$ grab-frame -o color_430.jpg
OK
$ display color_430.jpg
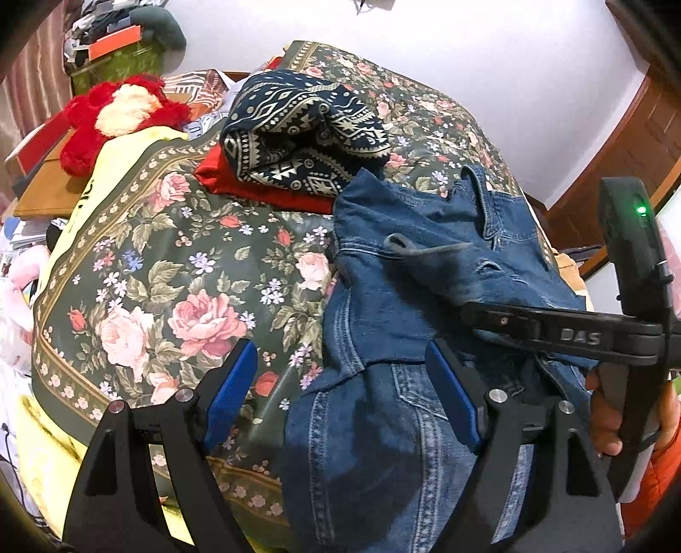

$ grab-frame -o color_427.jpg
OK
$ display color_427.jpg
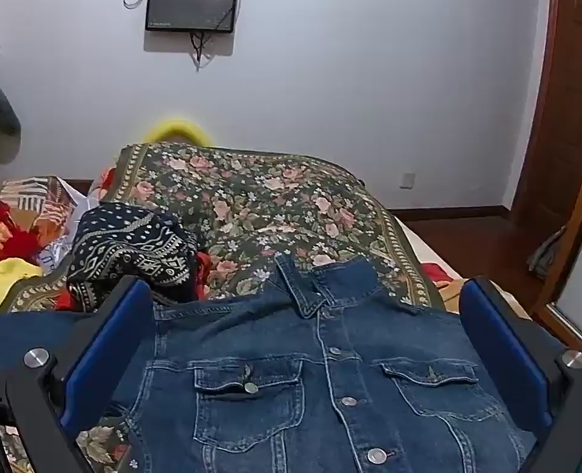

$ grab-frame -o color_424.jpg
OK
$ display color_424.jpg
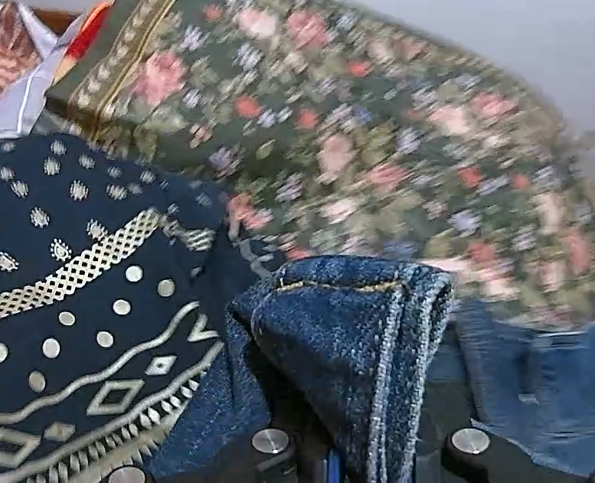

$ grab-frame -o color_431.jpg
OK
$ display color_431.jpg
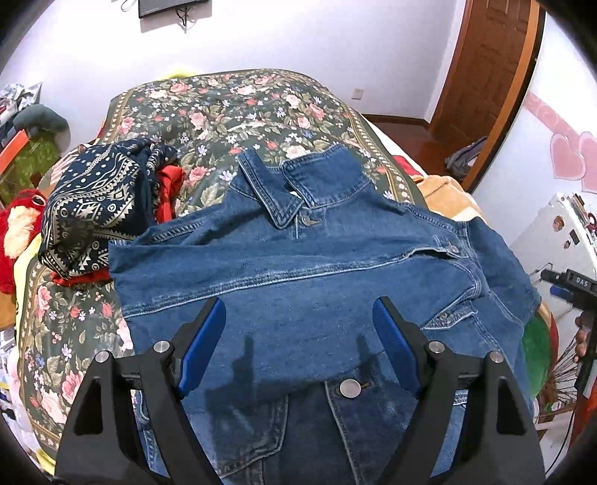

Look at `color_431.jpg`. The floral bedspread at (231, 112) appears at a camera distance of 0.45 meters.
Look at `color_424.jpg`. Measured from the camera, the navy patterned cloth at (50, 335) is 0.17 meters away.
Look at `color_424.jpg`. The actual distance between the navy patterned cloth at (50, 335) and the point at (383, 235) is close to 0.28 meters.
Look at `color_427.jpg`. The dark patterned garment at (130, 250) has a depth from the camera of 0.46 meters.
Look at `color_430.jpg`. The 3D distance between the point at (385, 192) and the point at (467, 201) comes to 0.13 meters.
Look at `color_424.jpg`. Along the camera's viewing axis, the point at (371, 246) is 0.38 meters out.
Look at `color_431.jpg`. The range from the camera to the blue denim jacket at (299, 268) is 0.21 meters.
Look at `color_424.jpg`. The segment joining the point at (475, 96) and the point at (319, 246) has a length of 0.29 meters.
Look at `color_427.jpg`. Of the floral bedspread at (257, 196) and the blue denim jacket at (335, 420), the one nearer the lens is the blue denim jacket.
